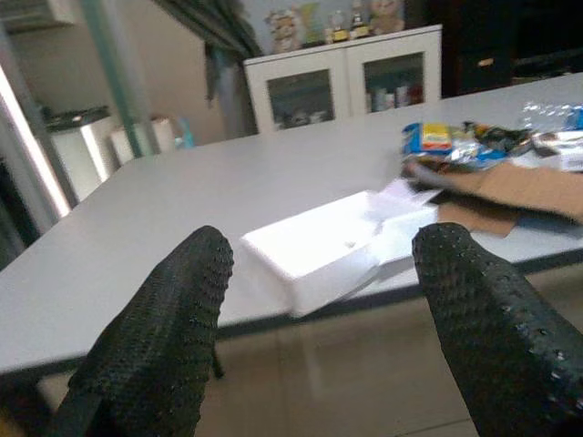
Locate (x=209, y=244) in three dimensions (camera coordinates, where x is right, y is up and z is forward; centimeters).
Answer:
(-2.1, -0.6, 9.1)

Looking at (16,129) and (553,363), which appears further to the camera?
(16,129)

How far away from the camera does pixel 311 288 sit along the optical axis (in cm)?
26.2

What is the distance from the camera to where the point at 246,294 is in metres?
0.301

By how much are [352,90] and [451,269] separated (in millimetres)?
1277

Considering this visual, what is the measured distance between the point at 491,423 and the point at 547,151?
465mm

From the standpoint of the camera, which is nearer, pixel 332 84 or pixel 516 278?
pixel 516 278

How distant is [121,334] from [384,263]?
243 mm

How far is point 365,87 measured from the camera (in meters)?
1.299

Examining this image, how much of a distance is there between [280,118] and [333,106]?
19.0 centimetres

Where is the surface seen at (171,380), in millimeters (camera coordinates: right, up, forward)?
(-21, -28, 63)

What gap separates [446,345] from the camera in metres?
0.084

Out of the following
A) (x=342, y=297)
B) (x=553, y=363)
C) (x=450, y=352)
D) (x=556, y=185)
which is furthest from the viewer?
(x=556, y=185)

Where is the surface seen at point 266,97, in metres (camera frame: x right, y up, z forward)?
(-0.091, 0.396, 1.214)

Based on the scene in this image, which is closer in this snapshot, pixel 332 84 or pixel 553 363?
pixel 553 363

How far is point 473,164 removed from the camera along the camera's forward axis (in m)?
0.429

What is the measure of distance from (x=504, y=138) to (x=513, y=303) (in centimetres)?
48.5

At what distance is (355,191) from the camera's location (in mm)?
452

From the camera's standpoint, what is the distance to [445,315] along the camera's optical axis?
0.085 meters

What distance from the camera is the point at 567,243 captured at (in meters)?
0.296

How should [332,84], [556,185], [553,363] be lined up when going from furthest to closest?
[332,84] → [556,185] → [553,363]

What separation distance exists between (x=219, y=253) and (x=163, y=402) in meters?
0.040

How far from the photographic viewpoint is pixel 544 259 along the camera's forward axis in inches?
11.39
